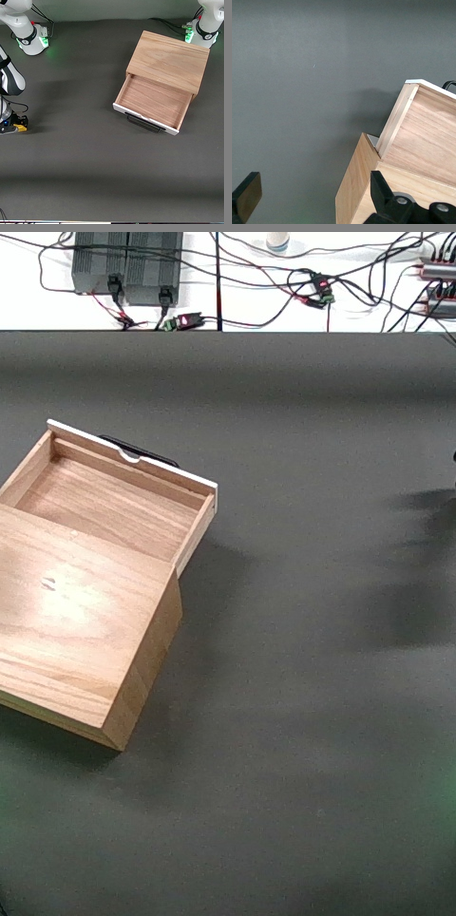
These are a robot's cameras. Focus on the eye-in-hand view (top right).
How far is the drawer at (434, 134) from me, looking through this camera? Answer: 50.5 centimeters.
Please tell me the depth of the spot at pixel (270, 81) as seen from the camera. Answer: 55.5 centimeters.
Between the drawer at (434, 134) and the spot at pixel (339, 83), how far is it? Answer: 29.4 centimeters.
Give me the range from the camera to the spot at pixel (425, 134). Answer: 50.3 centimeters.
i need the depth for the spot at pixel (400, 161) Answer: 50.9 centimeters.
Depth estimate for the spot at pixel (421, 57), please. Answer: 56.8 centimeters.
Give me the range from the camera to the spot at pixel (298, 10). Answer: 51.8 centimeters.
